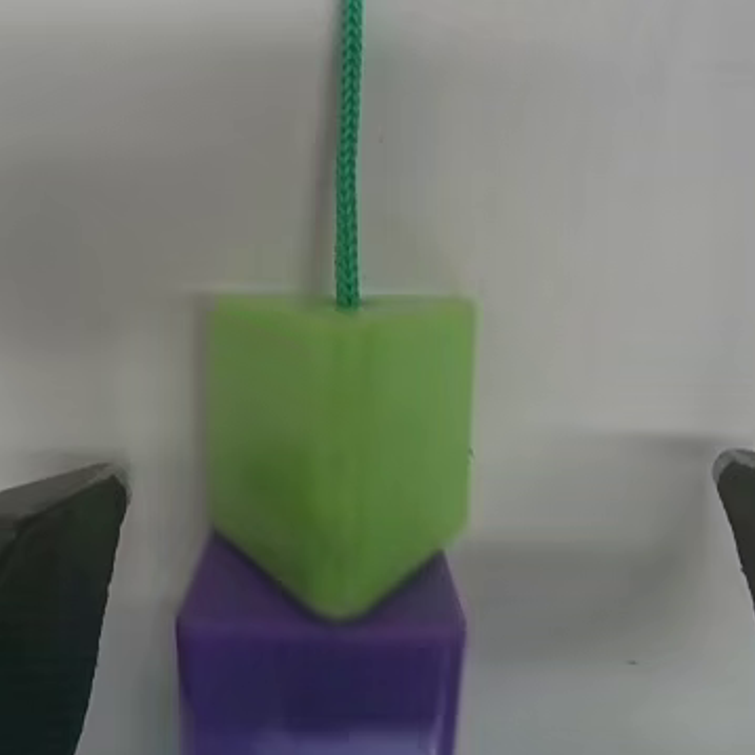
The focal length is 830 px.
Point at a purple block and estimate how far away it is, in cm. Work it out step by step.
Location: (318, 726)
Edges: (181, 696), (454, 719)
Apparent size = √((454 - 181)² + (719 - 696)²) = 274 px
Physical size ≈ 2.8 cm
Depth = focal length · physical size / apparent size = 830 · 2.8 / 274 = 8.5 cm
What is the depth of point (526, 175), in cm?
10.2
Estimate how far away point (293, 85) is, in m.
0.095
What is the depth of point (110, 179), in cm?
9.8
